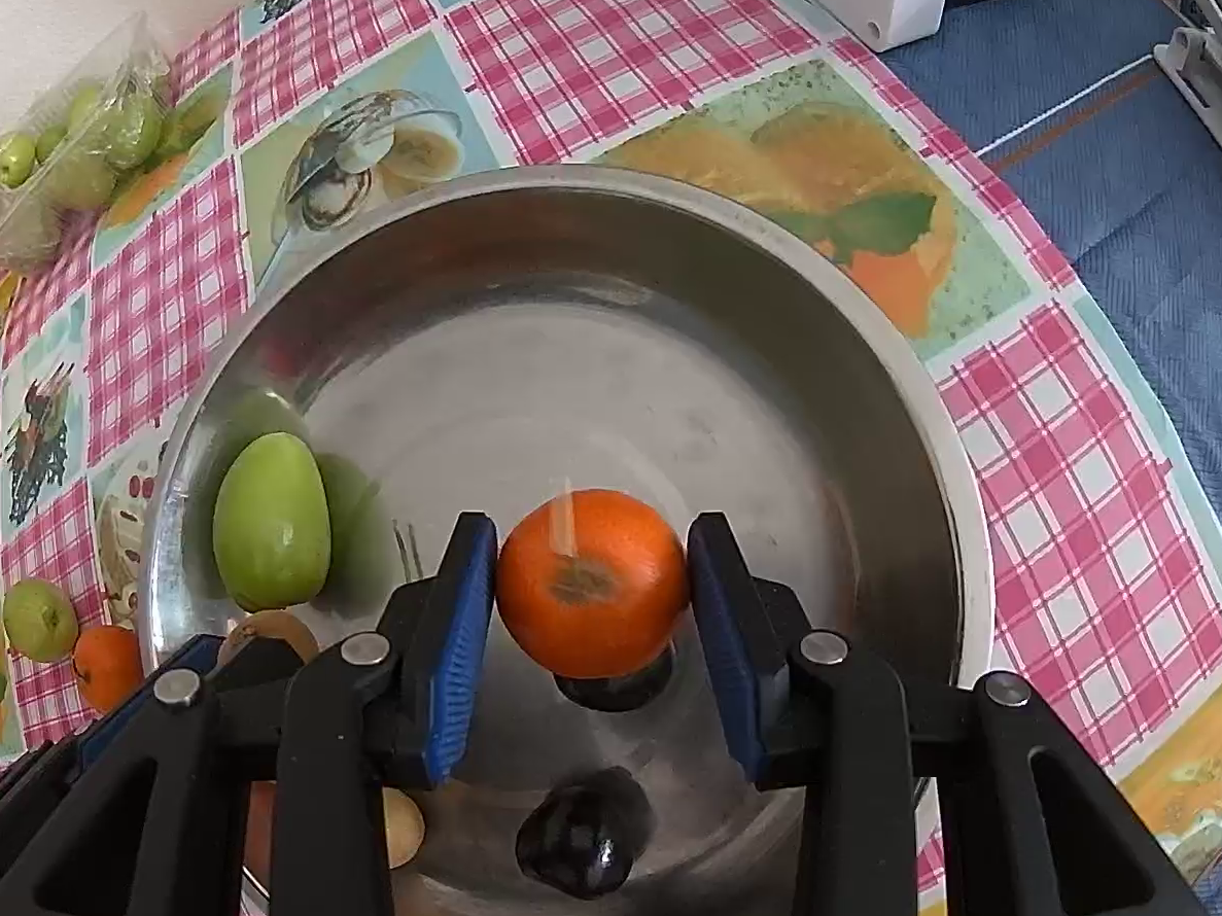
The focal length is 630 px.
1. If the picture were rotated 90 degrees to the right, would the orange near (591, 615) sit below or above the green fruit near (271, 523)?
Below.
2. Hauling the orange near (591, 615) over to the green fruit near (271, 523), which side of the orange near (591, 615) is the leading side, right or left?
Left.
